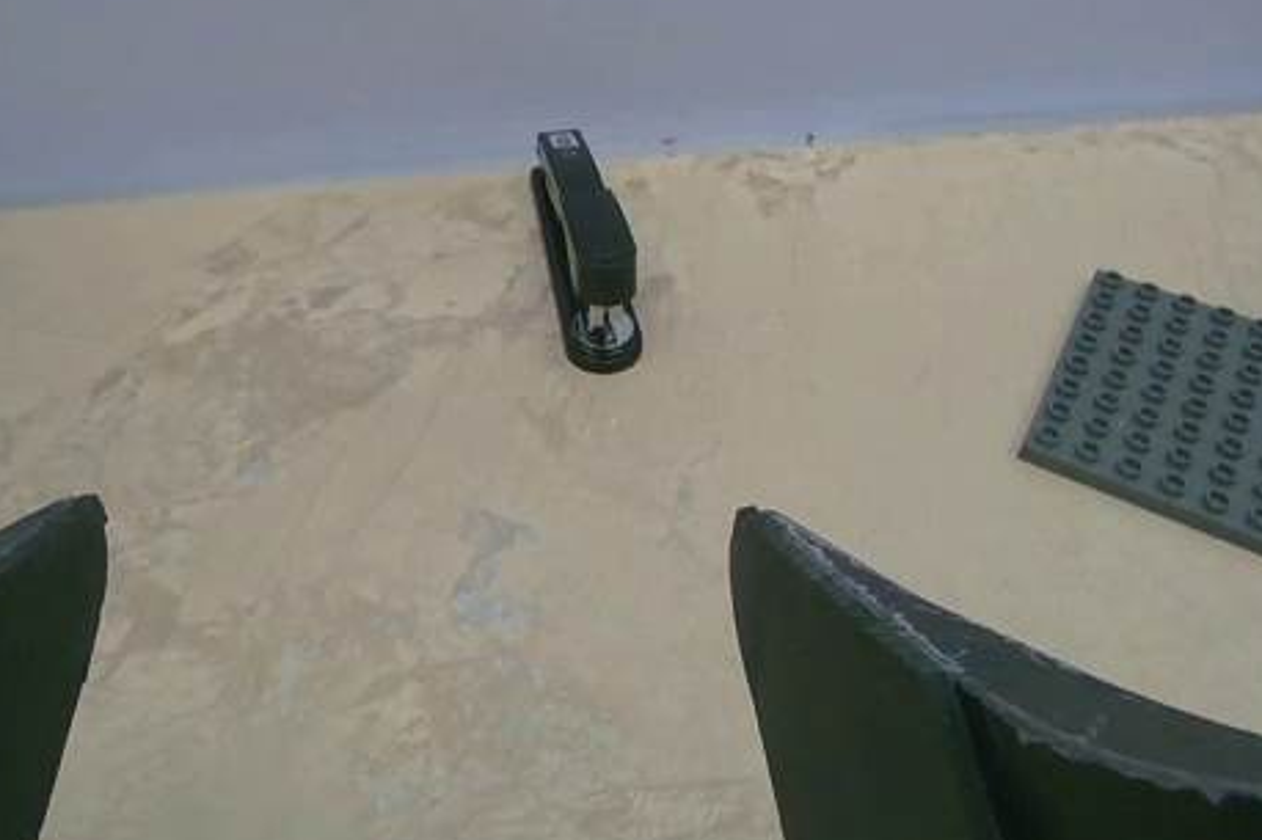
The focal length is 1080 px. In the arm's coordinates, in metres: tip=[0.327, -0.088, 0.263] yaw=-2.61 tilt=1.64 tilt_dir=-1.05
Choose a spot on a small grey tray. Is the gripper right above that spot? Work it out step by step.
Small grey tray: pixel (1188, 408)
Where the gripper would land: below the image
Offset right in the image ≈ 0.297 m
Offset up in the image ≈ 0.217 m
Image right, in the arm's axes = (cos(yaw), sin(yaw)) = (cos(-2.61), sin(-2.61)) = (-0.862, -0.507)
Image up, in the arm's axes = (-sin(yaw), cos(yaw)) = (0.507, -0.862)
Move = offset right × image right + offset up × image up = 0.297 × (-0.862, -0.507) + 0.217 × (0.507, -0.862) = (-0.146, -0.338) m
Target = tip + move = (0.327, -0.088) + (-0.146, -0.338) = (0.181, -0.426) m
Length of the move = √((-0.146)² + (-0.338)²) = 0.368 m
Lined up (within 0.02 m)? 0.368 ≥ 0.02, so no
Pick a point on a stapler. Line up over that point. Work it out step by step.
Stapler: pixel (588, 243)
Where the gripper would land: below the image
Offset right in the image ≈ 0.048 m
Offset up in the image ≈ 0.289 m
Image right, in the arm's axes = (cos(yaw), sin(yaw)) = (cos(-2.61), sin(-2.61)) = (-0.862, -0.507)
Image up, in the arm's axes = (-sin(yaw), cos(yaw)) = (0.507, -0.862)
Move = offset right × image right + offset up × image up = 0.048 × (-0.862, -0.507) + 0.289 × (0.507, -0.862) = (0.105, -0.273) m
Target = tip + move = (0.327, -0.088) + (0.105, -0.273) = (0.432, -0.361) m
Length of the move = √(0.105² + (-0.273)²) = 0.292 m
Lined up before the move (within 0.02 m)? 0.292 ≥ 0.02, so no
